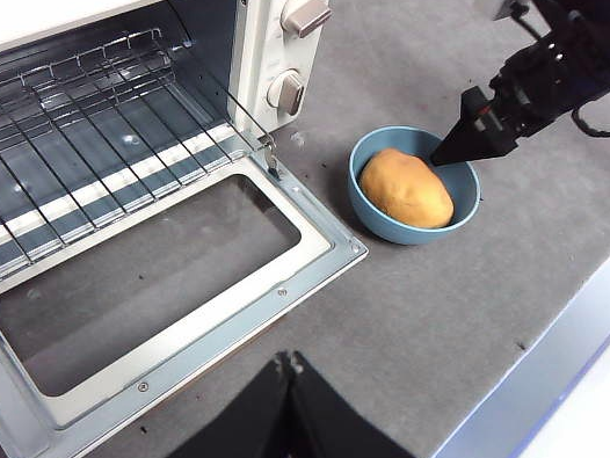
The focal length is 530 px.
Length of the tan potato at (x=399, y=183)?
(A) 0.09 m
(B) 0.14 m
(A) 0.09 m
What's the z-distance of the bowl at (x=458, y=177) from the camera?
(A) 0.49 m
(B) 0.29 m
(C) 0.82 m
(A) 0.49 m
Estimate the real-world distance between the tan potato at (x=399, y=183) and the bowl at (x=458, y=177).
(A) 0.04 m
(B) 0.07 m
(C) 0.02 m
(B) 0.07 m
